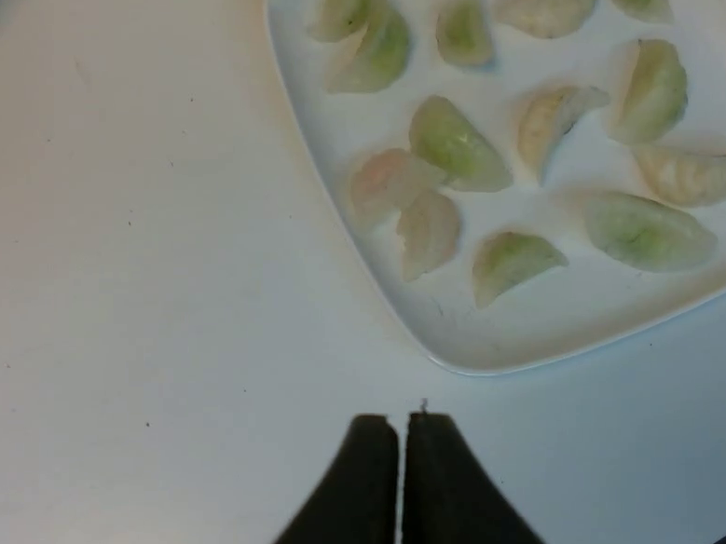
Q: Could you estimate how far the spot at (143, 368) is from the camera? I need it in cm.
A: approximately 37.4 cm
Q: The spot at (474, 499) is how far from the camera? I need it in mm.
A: approximately 89 mm
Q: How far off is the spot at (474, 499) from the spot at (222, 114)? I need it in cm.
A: approximately 35.2 cm
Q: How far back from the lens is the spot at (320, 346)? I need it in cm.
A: approximately 38.1 cm
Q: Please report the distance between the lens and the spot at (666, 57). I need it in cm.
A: approximately 41.2 cm
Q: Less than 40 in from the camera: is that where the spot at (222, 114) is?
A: yes
